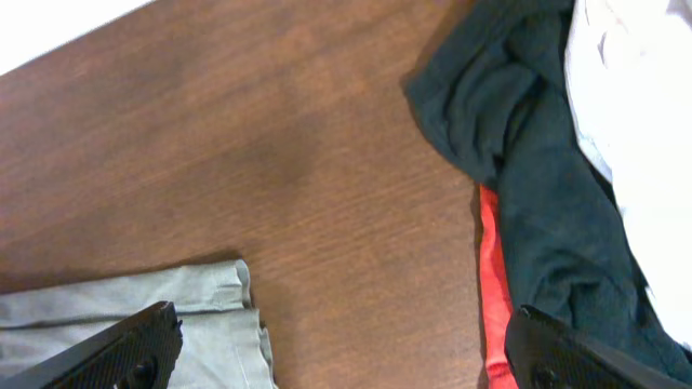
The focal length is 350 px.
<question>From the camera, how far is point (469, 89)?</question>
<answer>About 0.227 m</answer>
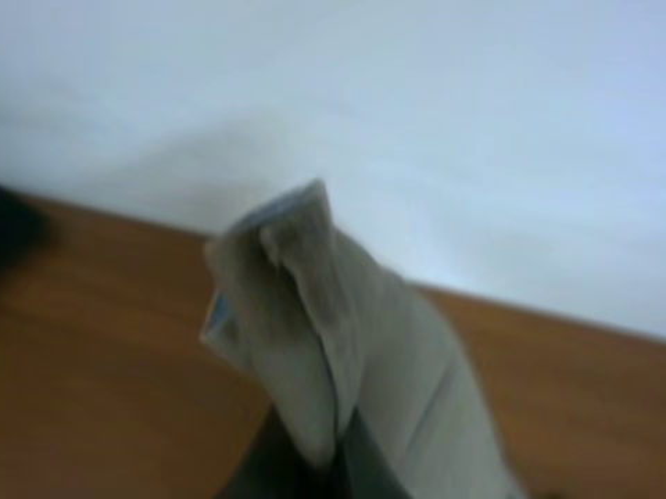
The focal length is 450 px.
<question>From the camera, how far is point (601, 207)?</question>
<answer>About 0.365 m</answer>
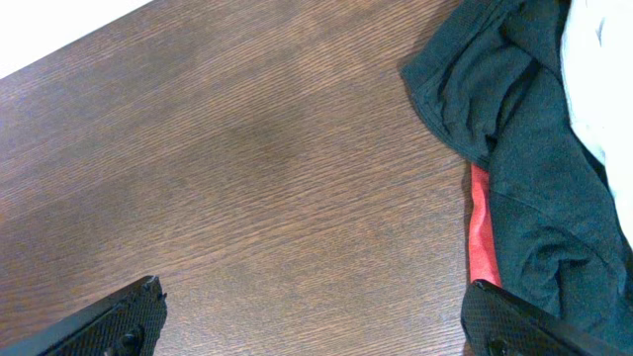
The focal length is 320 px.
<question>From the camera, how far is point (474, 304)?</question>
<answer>About 0.090 m</answer>
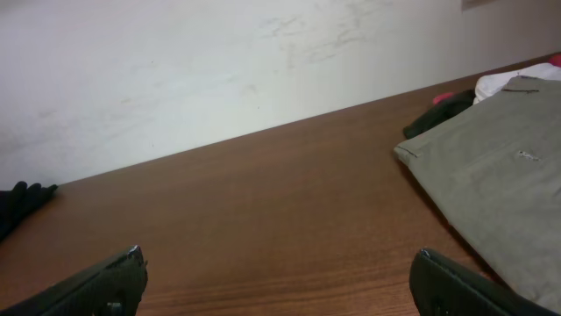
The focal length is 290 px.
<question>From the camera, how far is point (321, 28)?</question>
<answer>About 0.539 m</answer>
